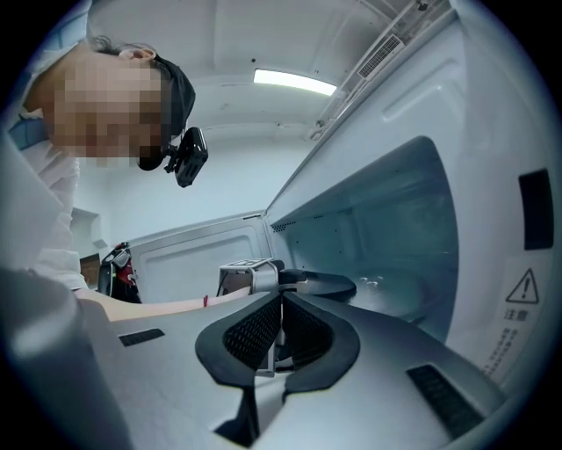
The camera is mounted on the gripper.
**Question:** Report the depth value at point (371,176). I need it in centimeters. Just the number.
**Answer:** 6.9

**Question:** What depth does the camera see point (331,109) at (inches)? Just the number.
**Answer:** 85.2

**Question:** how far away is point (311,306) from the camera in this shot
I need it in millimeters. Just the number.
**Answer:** 78

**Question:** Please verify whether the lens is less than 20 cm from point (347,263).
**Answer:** no

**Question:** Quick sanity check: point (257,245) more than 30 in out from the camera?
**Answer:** no

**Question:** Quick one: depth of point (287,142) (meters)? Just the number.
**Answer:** 2.782

